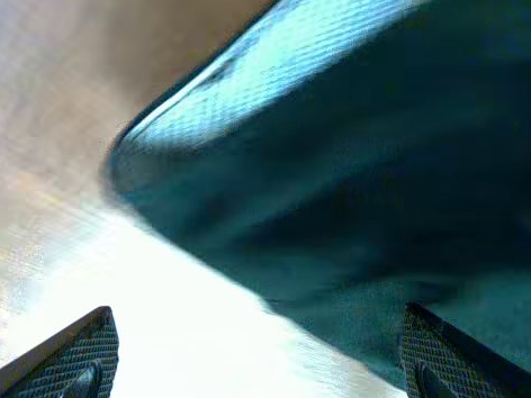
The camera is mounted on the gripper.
does the gripper need to shift left to line up with the navy garment at pixel (413, 184)
Yes or no? No
Tell me how far into the scene the navy garment at pixel (413, 184) sits, measured from the camera. Use a full sentence. The navy garment at pixel (413, 184) has a depth from the camera of 0.105 metres.
